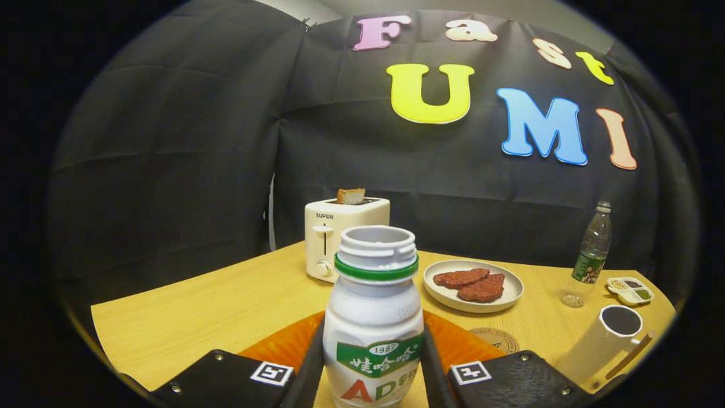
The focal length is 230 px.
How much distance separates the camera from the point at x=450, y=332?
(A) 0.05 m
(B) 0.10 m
(B)
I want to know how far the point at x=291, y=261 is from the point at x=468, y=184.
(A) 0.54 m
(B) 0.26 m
(A)
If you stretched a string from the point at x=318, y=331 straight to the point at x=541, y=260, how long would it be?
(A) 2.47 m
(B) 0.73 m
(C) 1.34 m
(B)
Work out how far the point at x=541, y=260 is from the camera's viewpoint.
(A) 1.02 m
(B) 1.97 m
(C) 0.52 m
(C)
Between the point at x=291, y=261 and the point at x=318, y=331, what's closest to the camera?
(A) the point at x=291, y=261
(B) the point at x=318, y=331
(B)
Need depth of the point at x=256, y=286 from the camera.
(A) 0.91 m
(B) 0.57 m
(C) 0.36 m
(C)
